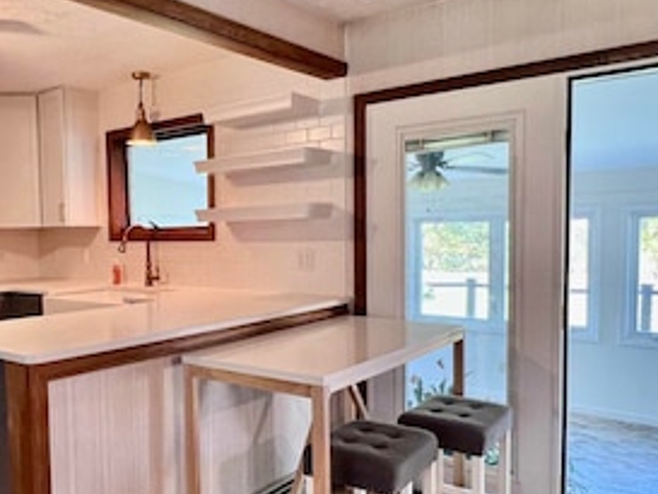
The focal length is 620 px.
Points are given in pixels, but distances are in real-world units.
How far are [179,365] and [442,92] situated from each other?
6.14 feet

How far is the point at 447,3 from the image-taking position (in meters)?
3.22

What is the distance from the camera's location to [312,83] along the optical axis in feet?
11.8

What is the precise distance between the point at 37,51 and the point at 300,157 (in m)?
1.70

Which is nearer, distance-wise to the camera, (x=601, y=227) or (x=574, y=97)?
(x=574, y=97)

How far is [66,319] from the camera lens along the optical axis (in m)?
2.49

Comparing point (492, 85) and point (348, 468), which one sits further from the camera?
point (492, 85)

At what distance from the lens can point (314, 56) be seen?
3244 mm

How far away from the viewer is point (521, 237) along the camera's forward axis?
3059 mm

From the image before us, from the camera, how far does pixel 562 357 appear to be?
118 inches

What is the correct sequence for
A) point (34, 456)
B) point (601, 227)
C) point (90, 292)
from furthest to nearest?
point (601, 227) > point (90, 292) > point (34, 456)

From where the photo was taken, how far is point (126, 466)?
6.87ft

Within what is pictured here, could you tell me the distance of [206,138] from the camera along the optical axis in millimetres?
4067

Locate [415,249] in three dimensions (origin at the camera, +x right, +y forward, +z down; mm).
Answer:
(405, 3383, 21)

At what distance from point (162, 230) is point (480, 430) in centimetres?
264

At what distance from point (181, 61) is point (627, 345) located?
409 centimetres

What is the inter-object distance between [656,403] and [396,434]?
372cm

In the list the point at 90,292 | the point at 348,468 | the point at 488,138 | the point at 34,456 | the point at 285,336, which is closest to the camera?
the point at 34,456

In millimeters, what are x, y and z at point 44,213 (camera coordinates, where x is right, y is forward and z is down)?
(-2178, 4412, -255)

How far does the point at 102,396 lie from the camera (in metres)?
2.00

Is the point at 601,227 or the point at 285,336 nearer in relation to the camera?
the point at 285,336

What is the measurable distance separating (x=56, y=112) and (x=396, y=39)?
8.20 feet

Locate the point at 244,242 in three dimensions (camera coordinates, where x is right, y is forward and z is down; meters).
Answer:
(-0.56, 3.86, -0.02)
